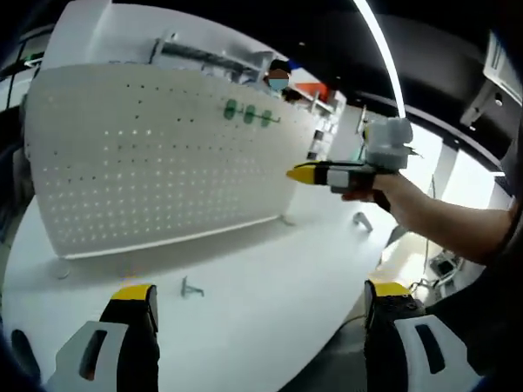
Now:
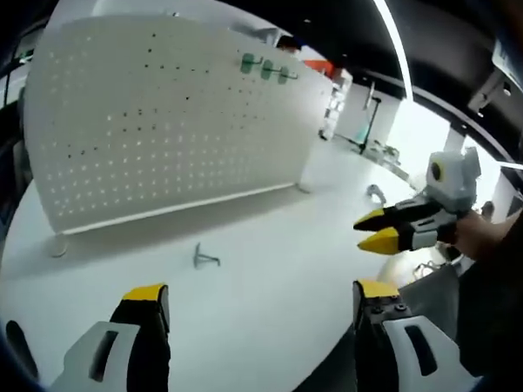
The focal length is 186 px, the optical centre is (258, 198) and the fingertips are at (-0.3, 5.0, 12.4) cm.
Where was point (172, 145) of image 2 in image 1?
[163, 179]
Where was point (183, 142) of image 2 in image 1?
[173, 178]
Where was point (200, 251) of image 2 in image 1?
[187, 283]
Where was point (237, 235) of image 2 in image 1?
[222, 268]
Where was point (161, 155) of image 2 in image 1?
[153, 185]
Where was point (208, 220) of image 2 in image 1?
[197, 253]
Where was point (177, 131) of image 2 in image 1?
[168, 168]
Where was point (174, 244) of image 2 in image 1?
[165, 276]
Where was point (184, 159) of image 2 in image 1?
[174, 190]
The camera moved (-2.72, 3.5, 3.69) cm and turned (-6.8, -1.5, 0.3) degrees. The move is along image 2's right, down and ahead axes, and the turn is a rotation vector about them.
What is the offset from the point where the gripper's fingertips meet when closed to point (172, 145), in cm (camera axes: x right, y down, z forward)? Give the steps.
Match in image 1: (163, 179)
Lens distortion: too large to triangulate
Estimated depth ~ 29.1 cm
Right of the camera ~ -15.0 cm
Down from the camera ~ -9.3 cm
From the fingertips = (right, down, depth) - fingertips = (-15.0, -9.3, 29.1) - (-0.3, 5.0, 12.4) = (-14.7, -14.3, 16.7) cm
Between the fingers? no
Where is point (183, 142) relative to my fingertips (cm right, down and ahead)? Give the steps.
Match in image 1: (173, 178)
Lens distortion: too large to triangulate
Estimated depth ~ 30.1 cm
Right of the camera ~ -13.4 cm
Down from the camera ~ -9.9 cm
From the fingertips = (right, down, depth) - fingertips = (-13.4, -9.9, 30.1) - (-0.3, 5.0, 12.4) = (-13.1, -14.9, 17.7) cm
Between the fingers? no
